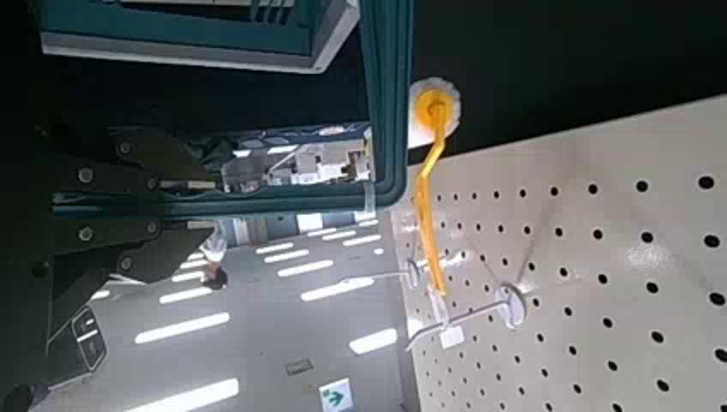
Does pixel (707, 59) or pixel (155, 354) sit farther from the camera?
pixel (155, 354)
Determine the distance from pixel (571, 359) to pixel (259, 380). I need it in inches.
135.9 inches
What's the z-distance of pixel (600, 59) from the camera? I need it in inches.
9.0 inches
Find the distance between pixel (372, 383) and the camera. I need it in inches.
129.2 inches
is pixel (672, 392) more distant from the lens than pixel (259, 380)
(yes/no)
no
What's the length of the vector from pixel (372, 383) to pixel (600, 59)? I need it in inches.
136.3 inches
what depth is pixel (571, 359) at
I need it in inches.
10.5 inches
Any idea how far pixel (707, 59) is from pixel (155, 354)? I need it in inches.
160.2 inches
